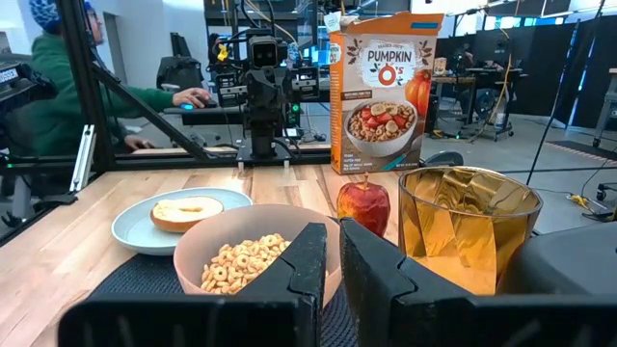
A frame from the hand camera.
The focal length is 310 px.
**Please tell me the depth of the surface at (373, 236) as seen from the camera. A rough figure will do.**
87 millimeters.

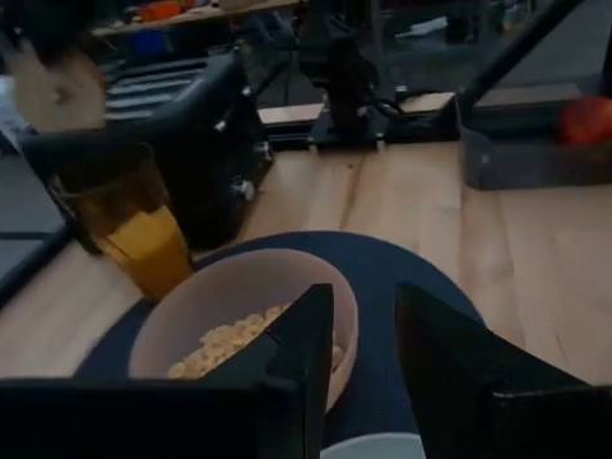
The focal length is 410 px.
**Please tell me the depth of the surface at (291, 114) as seen from the camera. A rough figure will do.**
792 millimeters.

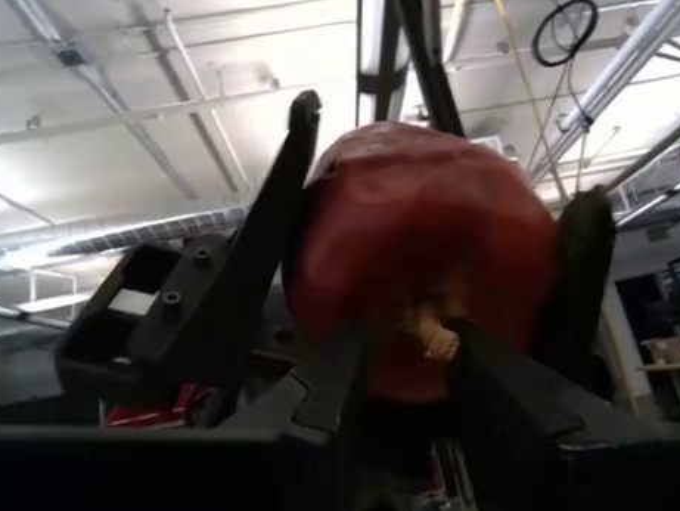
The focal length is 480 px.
**Please tell me the depth of the surface at (382, 15) as seen from the camera. A rough figure will do.**
1700 millimeters.

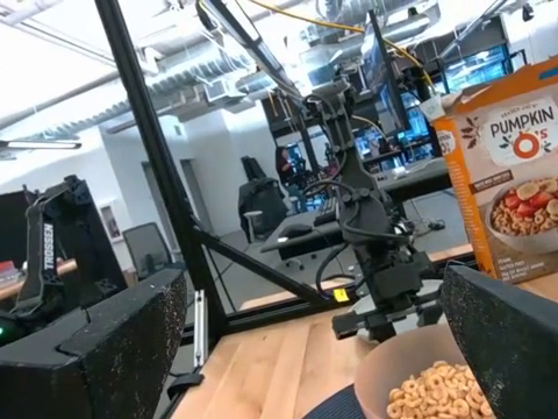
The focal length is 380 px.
**Please tell me the depth of the surface at (431, 20) as seen from the camera. A rough figure will do.**
5137 millimeters.

